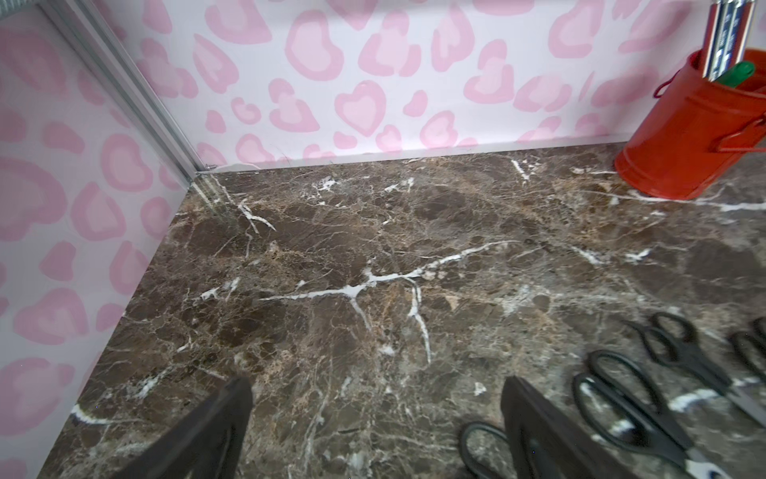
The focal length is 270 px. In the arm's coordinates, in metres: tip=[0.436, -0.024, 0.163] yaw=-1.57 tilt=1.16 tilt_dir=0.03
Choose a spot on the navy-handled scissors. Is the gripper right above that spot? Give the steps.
Navy-handled scissors: at (658, 436)
Spot straight below the gripper: (385, 437)
Gap right in the image ≈ 0.200 m
Gap up in the image ≈ -0.002 m
Image right, in the arm's axes = (cos(yaw), sin(yaw)) = (cos(-1.57), sin(-1.57)) = (0.001, -1.000)
Image up, in the arm's axes = (-sin(yaw), cos(yaw)) = (1.000, 0.001)
Move = gap right × image right + gap up × image up = 0.200 × (0.001, -1.000) + (-0.002) × (1.000, 0.001) = (-0.002, -0.200) m
New position = tip + move = (0.436, -0.024) + (-0.002, -0.200) = (0.434, -0.224) m
Length of the move = √((-0.002)² + (-0.200)²) = 0.200 m
Lined up (within 0.02 m)? 0.200 ≥ 0.02, so no
